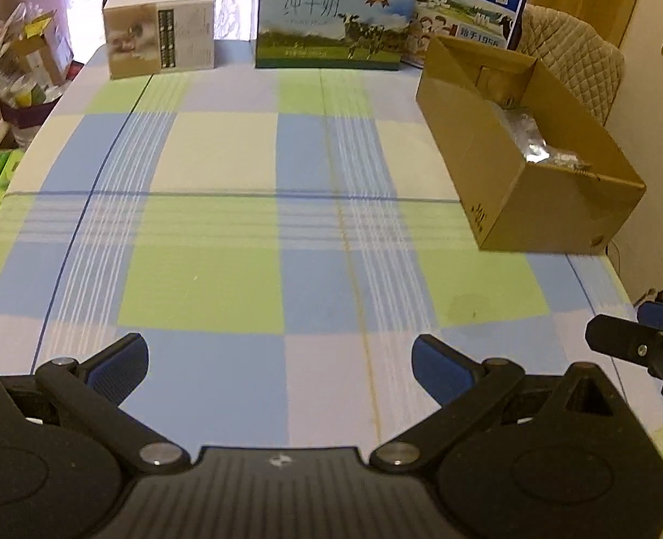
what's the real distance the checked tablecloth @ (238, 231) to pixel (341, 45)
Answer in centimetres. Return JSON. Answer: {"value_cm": 43.5}
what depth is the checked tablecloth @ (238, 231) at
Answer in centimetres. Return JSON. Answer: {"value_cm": 41.3}
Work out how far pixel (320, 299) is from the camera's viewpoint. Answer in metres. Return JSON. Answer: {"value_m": 0.378}
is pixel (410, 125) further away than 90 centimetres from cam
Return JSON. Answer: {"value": false}
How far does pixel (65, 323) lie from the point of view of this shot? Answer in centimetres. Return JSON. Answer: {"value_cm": 30.8}
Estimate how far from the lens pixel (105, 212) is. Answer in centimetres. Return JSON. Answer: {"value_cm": 39.5}
